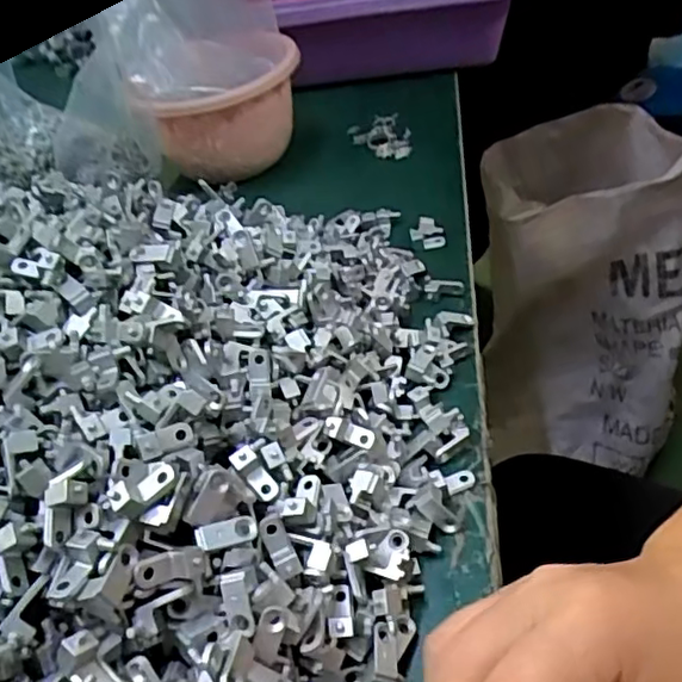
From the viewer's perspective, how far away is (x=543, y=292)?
935 mm

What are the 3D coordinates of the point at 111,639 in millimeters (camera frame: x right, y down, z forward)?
(-79, 103, 245)

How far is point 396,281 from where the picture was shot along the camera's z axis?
449 millimetres

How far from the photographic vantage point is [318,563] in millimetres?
278

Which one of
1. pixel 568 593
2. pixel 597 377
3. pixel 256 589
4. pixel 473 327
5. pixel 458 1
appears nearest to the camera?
pixel 568 593

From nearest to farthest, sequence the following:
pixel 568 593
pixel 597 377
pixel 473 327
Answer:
pixel 568 593 → pixel 473 327 → pixel 597 377

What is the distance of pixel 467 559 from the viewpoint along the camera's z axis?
1.035 ft

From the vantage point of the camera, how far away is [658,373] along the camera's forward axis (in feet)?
3.327

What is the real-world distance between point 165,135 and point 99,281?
0.280 metres

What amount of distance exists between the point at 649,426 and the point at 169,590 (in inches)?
36.64

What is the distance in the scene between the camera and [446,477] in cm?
34.9

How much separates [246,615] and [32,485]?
8.9cm

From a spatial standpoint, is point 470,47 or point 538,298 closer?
point 470,47

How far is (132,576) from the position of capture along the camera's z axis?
249 mm

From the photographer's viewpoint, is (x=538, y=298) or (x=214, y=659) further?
(x=538, y=298)

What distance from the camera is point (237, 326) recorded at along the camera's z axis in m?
0.346

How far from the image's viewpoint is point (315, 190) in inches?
23.44

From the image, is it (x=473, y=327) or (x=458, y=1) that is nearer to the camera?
(x=473, y=327)

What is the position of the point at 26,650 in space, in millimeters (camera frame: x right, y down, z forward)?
(-104, 103, 236)

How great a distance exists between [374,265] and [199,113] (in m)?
0.205

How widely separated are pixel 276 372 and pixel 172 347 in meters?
0.049

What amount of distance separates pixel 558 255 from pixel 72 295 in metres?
0.700

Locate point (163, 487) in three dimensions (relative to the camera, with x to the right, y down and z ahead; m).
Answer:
(-0.065, 0.053, 0.259)
